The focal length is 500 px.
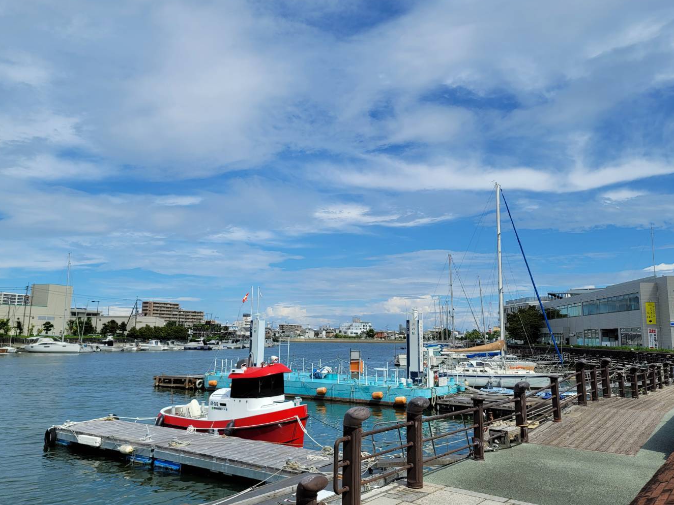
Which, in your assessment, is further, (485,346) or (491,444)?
(485,346)

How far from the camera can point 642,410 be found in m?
14.5

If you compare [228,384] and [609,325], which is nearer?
[228,384]

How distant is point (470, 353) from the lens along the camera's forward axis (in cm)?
5444

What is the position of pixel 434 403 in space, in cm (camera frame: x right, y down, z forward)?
(604, 932, 3059)

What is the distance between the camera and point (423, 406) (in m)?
7.24

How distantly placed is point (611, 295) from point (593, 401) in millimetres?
56417

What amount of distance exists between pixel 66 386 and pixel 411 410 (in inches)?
1907

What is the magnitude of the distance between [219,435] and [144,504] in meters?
5.31

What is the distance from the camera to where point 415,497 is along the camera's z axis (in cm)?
695

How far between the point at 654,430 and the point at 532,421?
9.06 feet

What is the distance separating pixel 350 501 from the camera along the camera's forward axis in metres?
6.21

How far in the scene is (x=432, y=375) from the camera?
33173 mm

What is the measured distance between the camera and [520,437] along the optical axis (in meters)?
10.8

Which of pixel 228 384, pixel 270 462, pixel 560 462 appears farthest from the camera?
pixel 228 384

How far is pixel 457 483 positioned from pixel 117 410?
31.7 m

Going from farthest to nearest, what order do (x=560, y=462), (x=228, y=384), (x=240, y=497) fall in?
(x=228, y=384) → (x=240, y=497) → (x=560, y=462)

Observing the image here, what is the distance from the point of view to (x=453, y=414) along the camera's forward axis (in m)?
8.68

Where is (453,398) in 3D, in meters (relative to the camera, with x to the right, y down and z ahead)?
(7.13, 8.95, 30.28)

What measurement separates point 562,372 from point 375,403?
21.5 meters

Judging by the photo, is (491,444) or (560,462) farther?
(491,444)

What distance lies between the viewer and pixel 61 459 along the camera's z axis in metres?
19.7

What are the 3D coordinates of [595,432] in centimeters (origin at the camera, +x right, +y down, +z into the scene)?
(608, 424, 1156)
